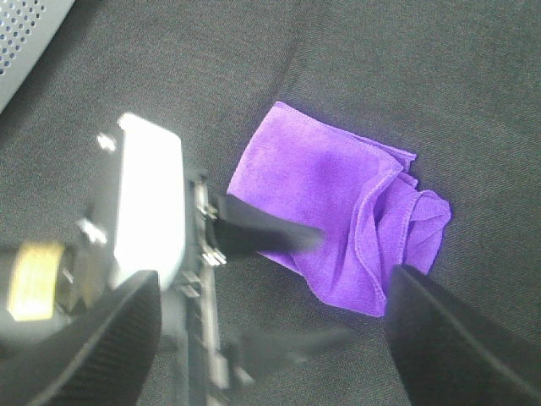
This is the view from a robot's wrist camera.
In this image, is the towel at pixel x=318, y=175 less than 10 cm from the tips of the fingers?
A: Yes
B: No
B
